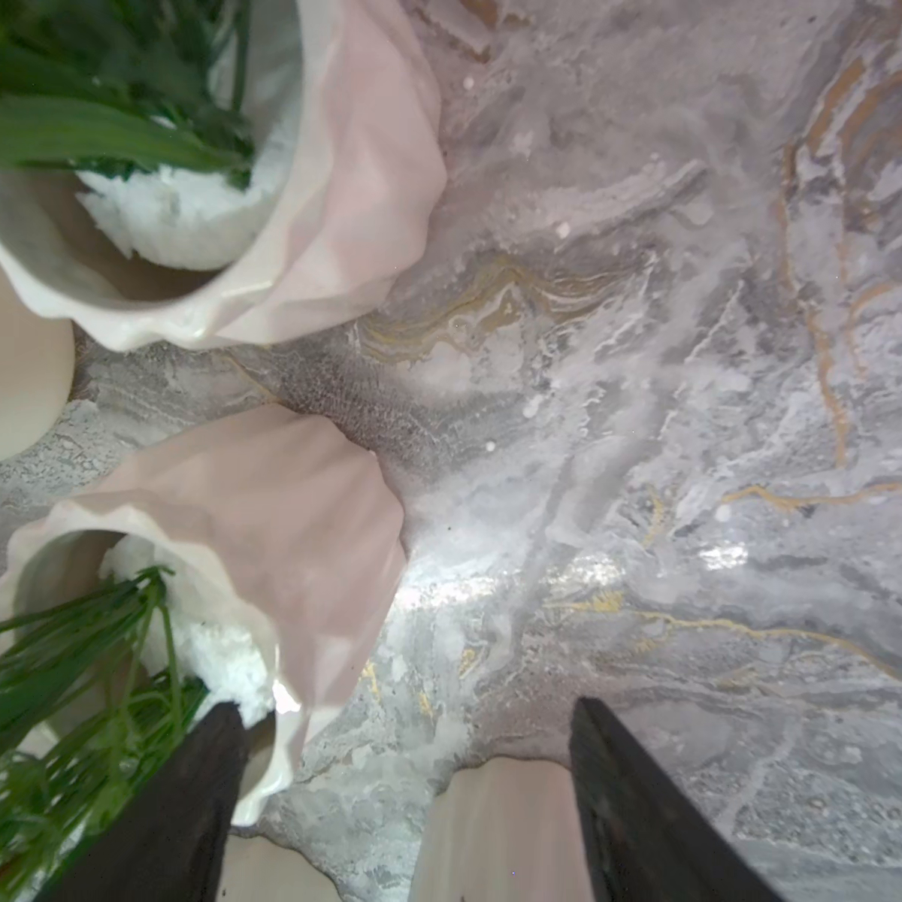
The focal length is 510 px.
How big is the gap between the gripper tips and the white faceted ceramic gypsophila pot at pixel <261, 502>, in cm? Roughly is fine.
6 centimeters
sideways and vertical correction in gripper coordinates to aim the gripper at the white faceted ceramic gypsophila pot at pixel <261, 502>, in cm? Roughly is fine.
3 centimeters left / 2 centimeters up
